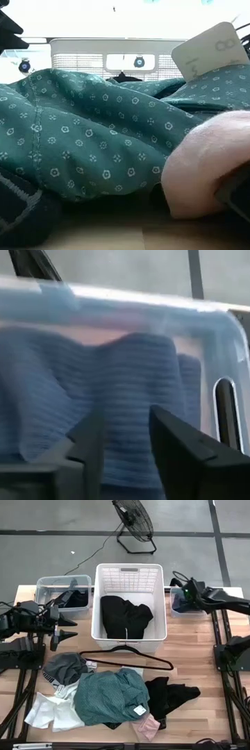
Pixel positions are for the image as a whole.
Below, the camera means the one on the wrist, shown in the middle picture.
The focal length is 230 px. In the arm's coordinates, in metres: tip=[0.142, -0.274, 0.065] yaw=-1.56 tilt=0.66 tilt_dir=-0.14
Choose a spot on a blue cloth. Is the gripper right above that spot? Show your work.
Blue cloth: at (89, 389)
Spot straight below the gripper: (121, 418)
Gap right in the image ~ -0.018 m
Gap up in the image ~ 0.019 m
Image right, in the arm's axes = (cos(yaw), sin(yaw)) = (cos(-1.56), sin(-1.56)) = (0.011, -1.000)
Image up, in the arm's axes = (-sin(yaw), cos(yaw)) = (1.000, 0.011)
Move = gap right * image right + gap up * image up = -0.018 * (0.011, -1.000) + 0.019 * (1.000, 0.011) = (0.019, 0.018) m
Target = tip + move = (0.142, -0.274) + (0.019, 0.018) = (0.161, -0.256) m
Length of the move = sqrt(0.019**2 + 0.018**2) = 0.026 m
Lined up (within 0.02 m)? 0.026 >= 0.02, so no
